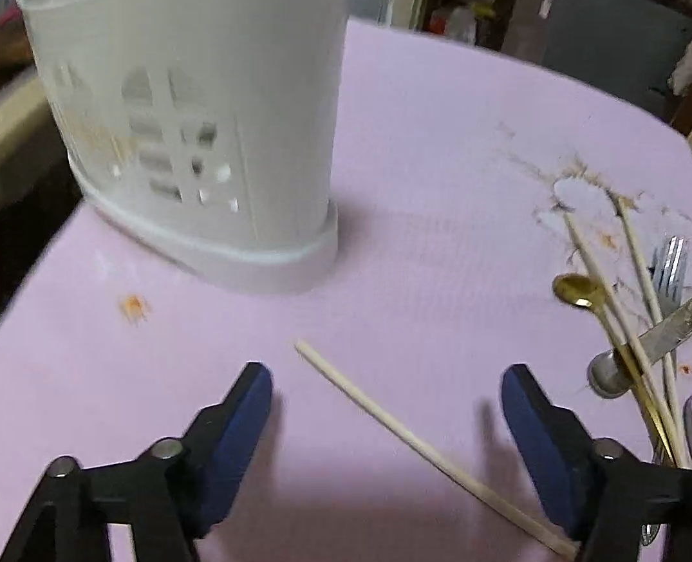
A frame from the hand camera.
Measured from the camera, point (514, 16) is 107.2 centimeters away.
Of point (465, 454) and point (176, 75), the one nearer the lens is point (176, 75).
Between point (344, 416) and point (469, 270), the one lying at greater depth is point (469, 270).
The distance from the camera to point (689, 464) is 11.6 centimeters.
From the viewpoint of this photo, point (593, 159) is 25.5 centimeters away.
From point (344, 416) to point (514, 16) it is 147.0 centimeters.
